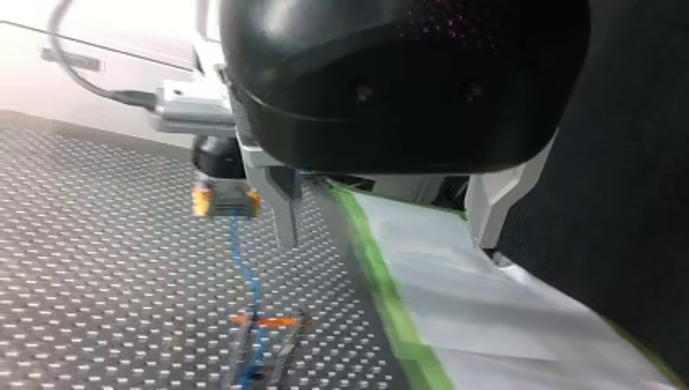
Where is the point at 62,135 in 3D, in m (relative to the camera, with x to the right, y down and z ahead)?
(-0.426, -0.111, 0.734)

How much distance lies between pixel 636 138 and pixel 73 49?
3.746 feet

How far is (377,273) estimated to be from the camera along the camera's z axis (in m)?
0.669

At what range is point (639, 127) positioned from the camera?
2.436 ft

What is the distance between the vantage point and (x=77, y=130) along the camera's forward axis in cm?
76.4

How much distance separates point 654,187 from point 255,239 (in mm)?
586

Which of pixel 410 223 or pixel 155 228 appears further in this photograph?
pixel 410 223

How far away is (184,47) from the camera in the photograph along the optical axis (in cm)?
117.7

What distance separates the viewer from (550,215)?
846 mm

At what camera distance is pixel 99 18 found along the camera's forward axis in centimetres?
110.3

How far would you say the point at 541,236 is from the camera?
857mm

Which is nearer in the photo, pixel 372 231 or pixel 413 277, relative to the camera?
pixel 413 277

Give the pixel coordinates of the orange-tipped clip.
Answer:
(267, 322)

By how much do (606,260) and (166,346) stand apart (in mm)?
673

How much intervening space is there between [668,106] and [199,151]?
65.7cm

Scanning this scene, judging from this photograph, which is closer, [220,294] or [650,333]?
[220,294]

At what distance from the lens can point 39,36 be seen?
108.2 cm

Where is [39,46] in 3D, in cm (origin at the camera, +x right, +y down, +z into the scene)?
(-68.4, -36.2, 109.0)
